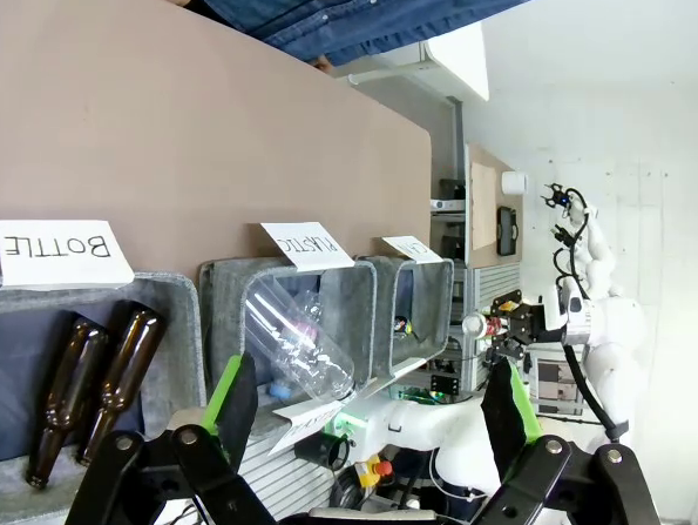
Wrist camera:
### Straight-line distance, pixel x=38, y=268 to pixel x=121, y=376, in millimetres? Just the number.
149

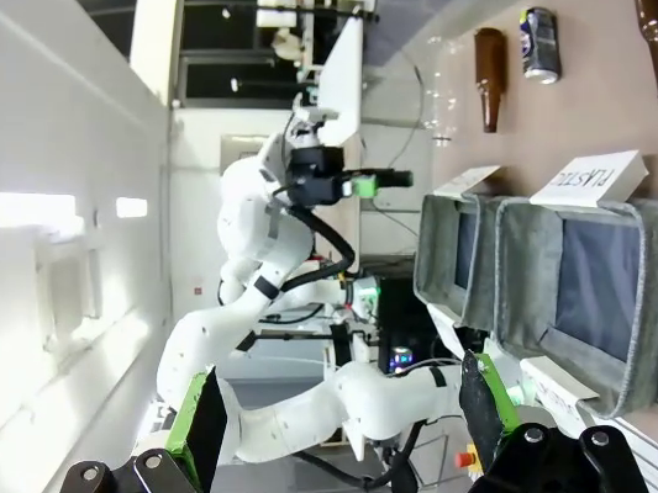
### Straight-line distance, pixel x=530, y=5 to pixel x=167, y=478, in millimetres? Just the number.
795

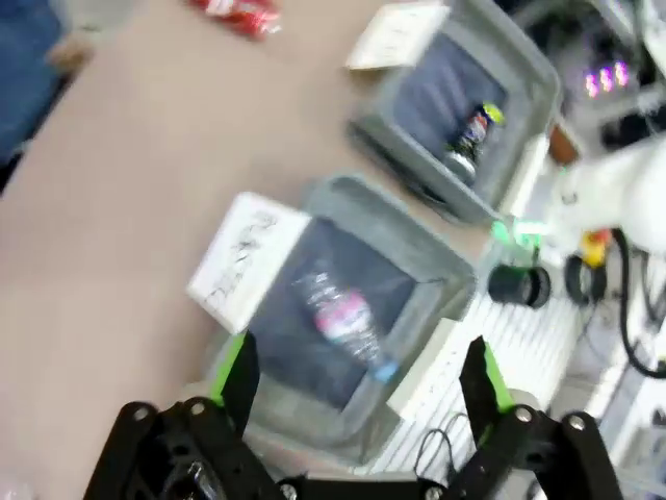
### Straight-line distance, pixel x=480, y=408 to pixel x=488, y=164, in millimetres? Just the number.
473

